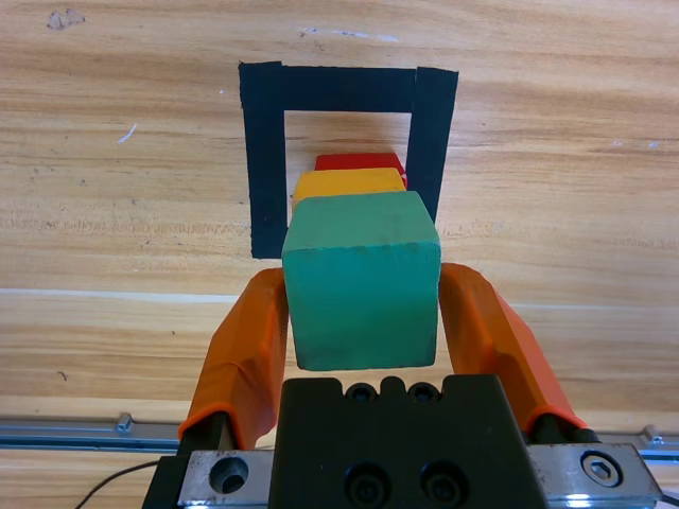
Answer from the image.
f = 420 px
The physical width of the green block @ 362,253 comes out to 4 cm.
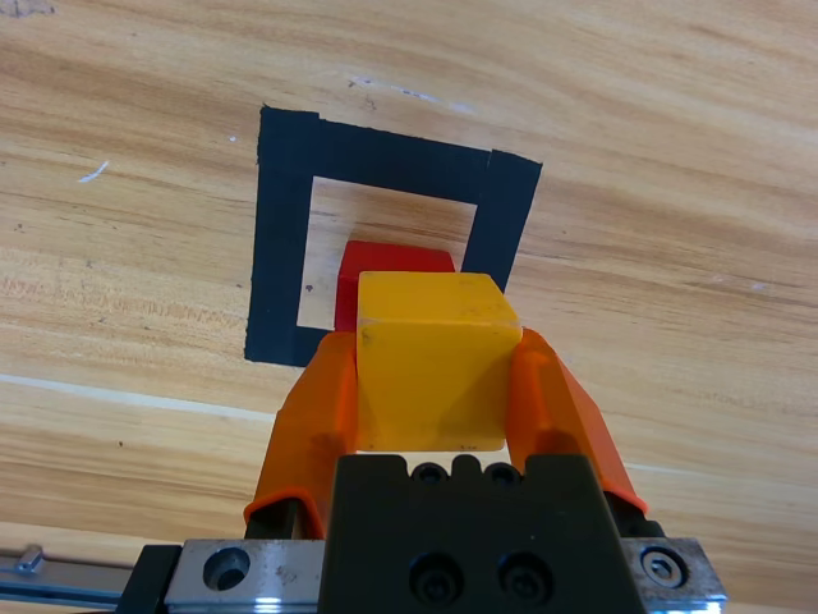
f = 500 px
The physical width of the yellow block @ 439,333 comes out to 4 cm.
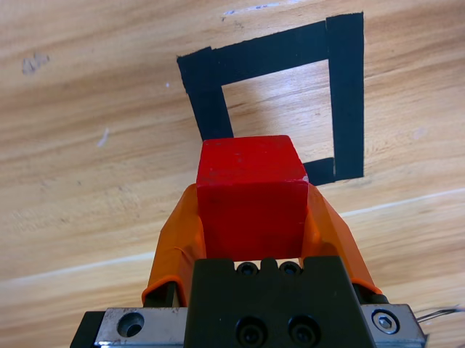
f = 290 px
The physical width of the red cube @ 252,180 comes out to 4 cm.
